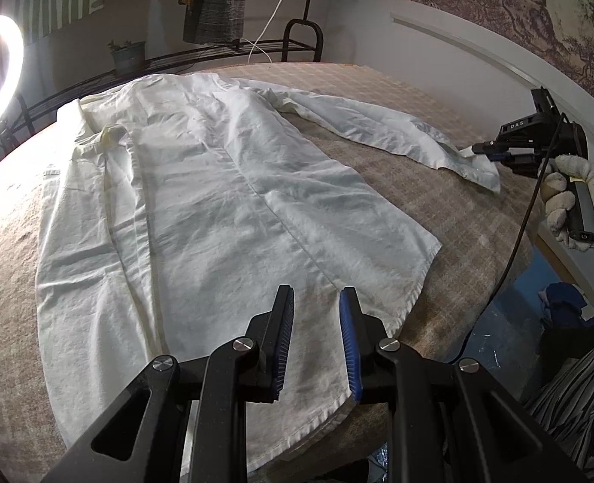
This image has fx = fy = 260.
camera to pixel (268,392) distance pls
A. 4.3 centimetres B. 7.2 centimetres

B

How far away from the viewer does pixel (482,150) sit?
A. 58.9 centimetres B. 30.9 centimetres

B

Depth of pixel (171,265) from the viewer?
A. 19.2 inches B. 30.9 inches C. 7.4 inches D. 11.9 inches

C

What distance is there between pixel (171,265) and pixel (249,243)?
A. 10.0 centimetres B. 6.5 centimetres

B

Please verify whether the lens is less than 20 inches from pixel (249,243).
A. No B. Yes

B

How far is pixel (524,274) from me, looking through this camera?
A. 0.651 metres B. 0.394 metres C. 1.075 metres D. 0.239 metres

A

